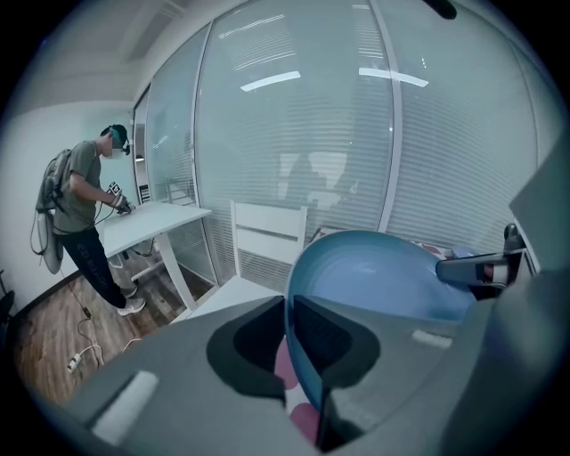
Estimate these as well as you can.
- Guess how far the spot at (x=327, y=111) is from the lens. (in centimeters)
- 40.0 centimeters.
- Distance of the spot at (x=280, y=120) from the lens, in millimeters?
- 472 millimeters.
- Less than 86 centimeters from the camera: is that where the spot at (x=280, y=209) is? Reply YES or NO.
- YES.
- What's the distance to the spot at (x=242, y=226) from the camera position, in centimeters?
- 60.0 centimeters.
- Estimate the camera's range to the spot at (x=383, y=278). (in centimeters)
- 15.5 centimeters.
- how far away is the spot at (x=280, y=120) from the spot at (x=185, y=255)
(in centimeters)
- 144.1 centimeters.
